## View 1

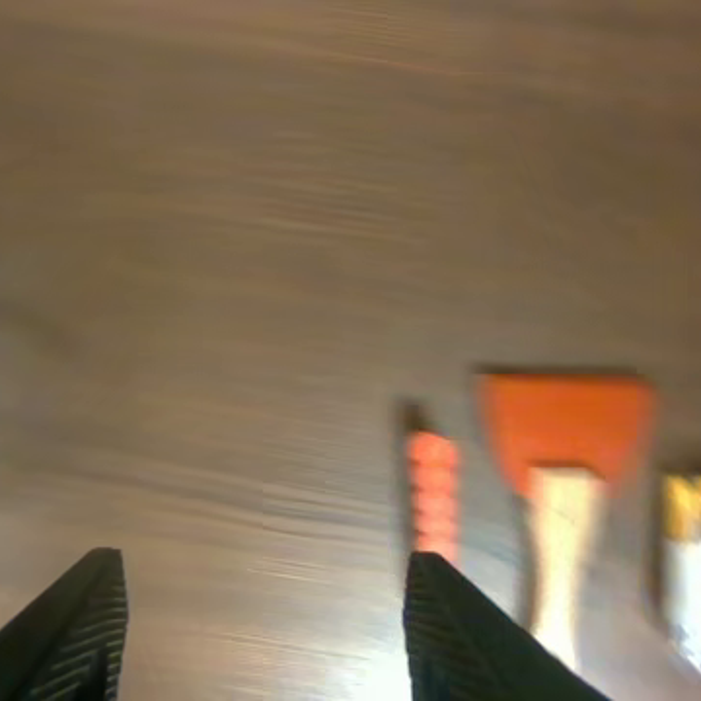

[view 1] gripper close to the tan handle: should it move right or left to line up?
right
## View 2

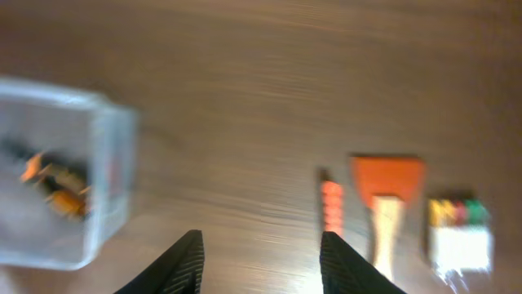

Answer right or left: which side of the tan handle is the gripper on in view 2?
left
